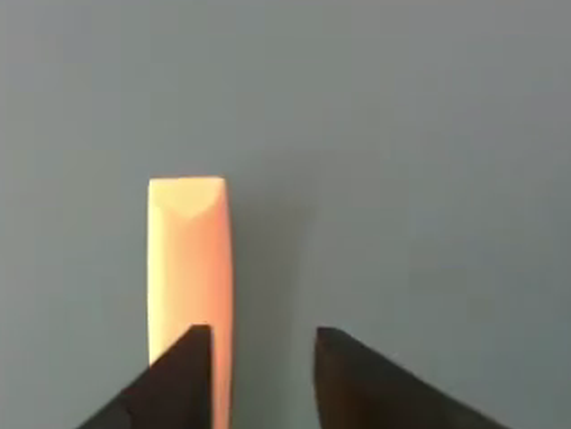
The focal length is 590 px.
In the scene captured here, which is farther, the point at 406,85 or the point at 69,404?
the point at 406,85

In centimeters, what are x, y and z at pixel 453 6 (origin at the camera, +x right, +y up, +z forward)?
(4.3, 5.4, 16.3)

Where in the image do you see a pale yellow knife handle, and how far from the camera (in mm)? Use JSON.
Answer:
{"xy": [188, 262], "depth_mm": 128}

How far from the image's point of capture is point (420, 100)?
156 mm

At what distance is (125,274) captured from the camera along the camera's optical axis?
14.4 cm

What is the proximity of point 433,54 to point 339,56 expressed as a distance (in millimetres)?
24

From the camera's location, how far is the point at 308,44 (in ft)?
0.52

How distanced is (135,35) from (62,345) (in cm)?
8.6

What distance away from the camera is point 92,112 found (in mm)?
154

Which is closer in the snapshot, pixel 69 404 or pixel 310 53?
pixel 69 404

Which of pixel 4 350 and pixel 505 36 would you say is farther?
pixel 505 36

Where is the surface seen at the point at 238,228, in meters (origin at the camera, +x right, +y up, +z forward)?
(-0.012, -0.004, 0.147)

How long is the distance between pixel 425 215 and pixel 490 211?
15 millimetres

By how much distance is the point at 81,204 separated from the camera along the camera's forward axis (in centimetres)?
14.8

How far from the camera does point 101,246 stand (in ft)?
0.48

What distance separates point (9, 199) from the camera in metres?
0.15

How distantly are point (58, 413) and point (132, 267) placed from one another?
0.132 feet

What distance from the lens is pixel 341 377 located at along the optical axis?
0.288ft
